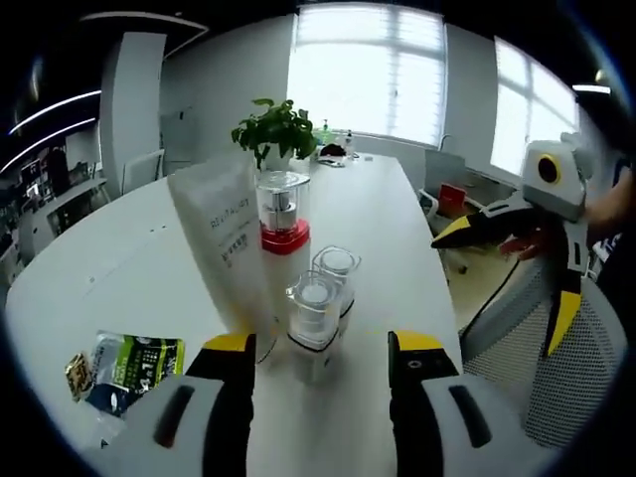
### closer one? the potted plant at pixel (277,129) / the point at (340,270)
The point at (340,270)

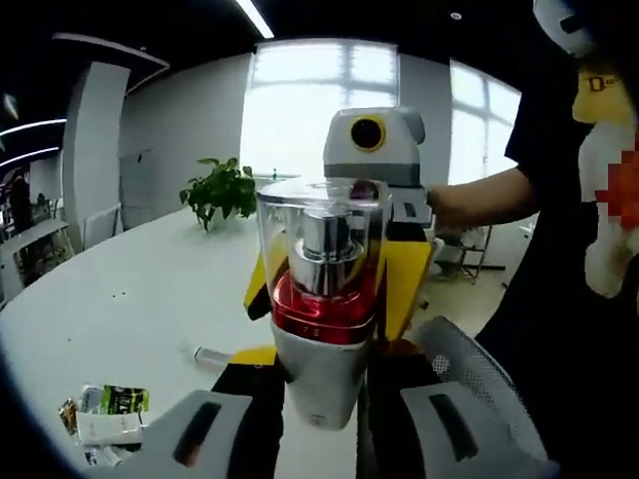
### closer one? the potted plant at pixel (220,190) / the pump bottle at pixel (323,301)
The pump bottle

